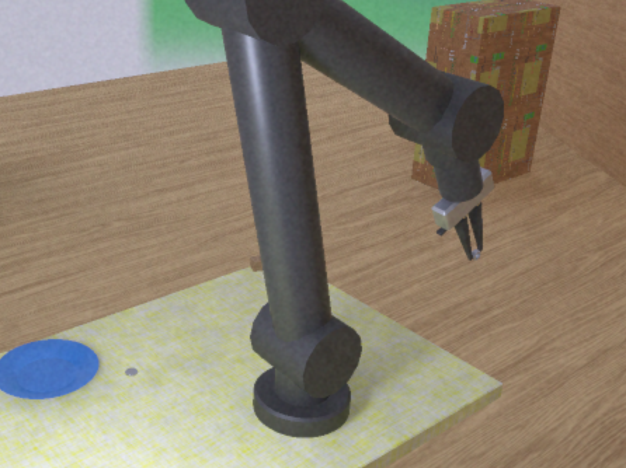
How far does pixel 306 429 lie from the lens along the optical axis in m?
1.149

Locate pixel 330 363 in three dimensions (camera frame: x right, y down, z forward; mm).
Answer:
(24, 178, 1129)

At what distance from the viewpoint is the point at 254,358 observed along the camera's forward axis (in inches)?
52.35

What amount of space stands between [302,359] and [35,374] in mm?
439

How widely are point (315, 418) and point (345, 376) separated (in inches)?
2.87

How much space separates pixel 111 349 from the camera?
1.322 metres

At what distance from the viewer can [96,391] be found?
1.220 m

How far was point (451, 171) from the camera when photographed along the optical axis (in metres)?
1.207

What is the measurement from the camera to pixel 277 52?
2.921 ft

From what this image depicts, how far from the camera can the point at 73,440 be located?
3.669ft

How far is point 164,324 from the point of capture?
1.402 meters

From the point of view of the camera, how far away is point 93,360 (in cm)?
126.5

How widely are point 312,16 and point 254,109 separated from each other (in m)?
0.123

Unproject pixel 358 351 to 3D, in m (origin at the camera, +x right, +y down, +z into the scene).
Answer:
(0.064, 0.165, 1.161)

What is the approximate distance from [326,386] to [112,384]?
339mm

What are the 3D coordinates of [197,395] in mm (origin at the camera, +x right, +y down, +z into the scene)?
(-175, 245, 1229)
